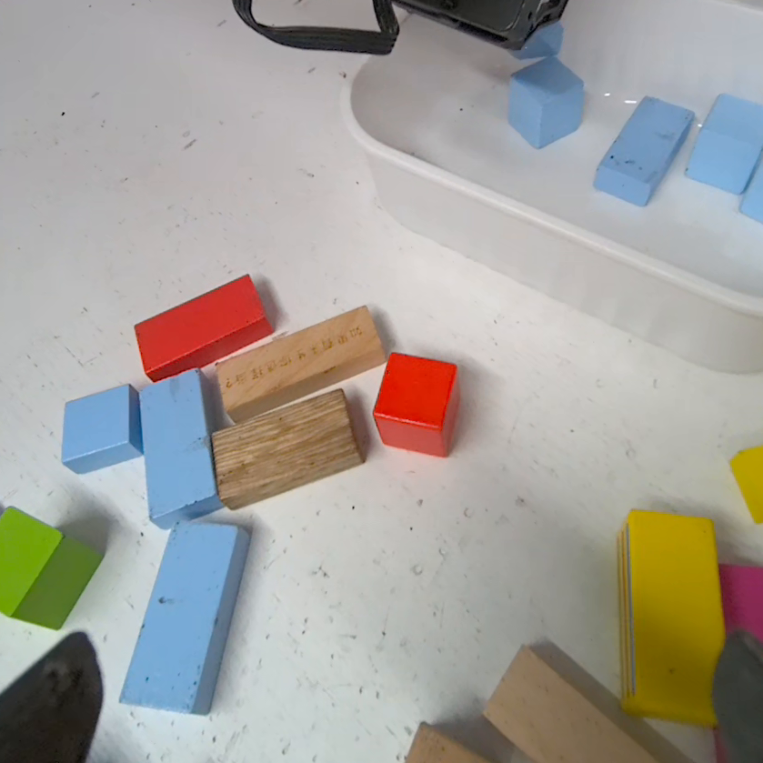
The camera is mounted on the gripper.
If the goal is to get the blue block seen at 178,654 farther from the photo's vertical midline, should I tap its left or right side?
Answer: right
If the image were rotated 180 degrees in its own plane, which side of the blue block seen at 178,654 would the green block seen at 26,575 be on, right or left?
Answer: right
